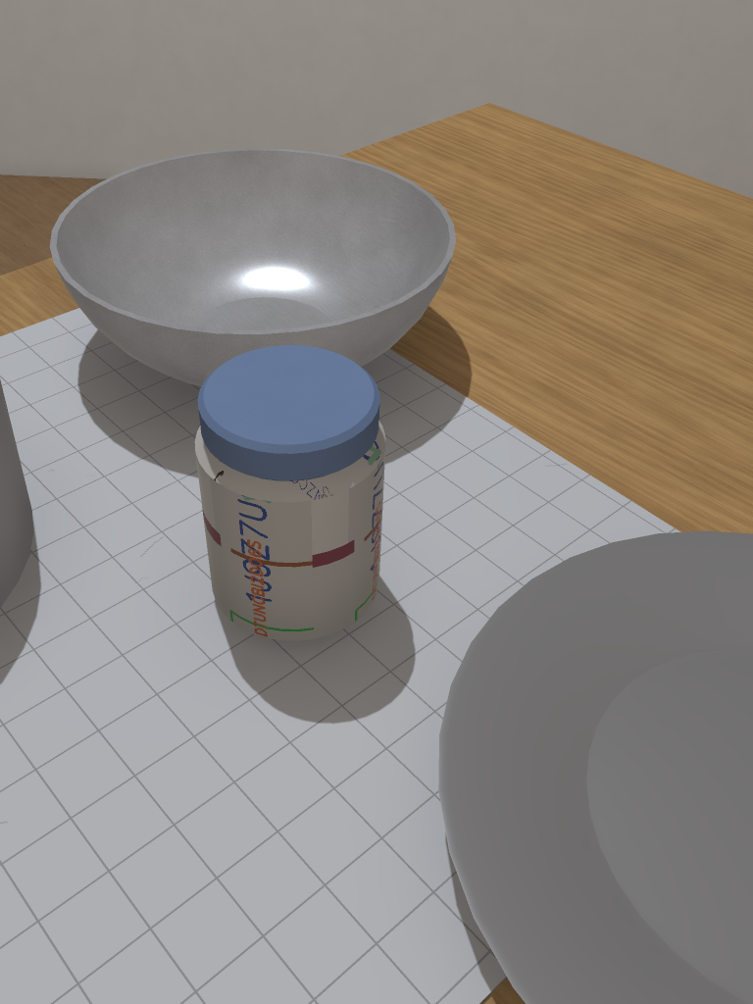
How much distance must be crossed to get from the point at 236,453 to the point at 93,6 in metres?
2.48

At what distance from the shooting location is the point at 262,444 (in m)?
0.30

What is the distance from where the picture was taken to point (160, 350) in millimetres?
416

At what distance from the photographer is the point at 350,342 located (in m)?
0.42

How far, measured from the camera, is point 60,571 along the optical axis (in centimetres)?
38.5

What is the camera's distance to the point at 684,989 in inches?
10.44

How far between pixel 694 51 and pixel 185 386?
2.38 m

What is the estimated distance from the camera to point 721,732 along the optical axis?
33.2cm

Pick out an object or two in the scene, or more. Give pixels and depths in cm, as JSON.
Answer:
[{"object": "jar", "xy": [291, 489], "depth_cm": 30.8}]

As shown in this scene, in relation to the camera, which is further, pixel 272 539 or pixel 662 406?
pixel 662 406

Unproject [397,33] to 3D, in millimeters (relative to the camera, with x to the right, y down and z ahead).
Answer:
(53, -1170, 2394)

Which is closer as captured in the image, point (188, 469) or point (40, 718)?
point (40, 718)

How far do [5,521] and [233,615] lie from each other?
9.4cm

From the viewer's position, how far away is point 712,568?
378 millimetres

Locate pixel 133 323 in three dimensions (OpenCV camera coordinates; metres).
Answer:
(-0.103, -0.076, 0.408)

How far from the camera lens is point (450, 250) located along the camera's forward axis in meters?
0.46

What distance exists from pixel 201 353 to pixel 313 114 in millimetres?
2332

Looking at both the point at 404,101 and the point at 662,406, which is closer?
the point at 662,406
